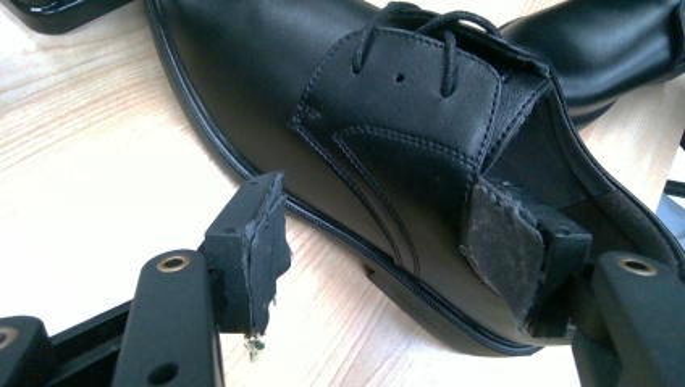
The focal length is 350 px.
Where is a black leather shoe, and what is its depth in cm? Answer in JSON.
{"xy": [383, 102], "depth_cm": 12.5}
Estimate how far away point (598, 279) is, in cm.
6.5
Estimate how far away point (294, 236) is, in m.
0.182
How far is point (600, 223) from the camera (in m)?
0.149
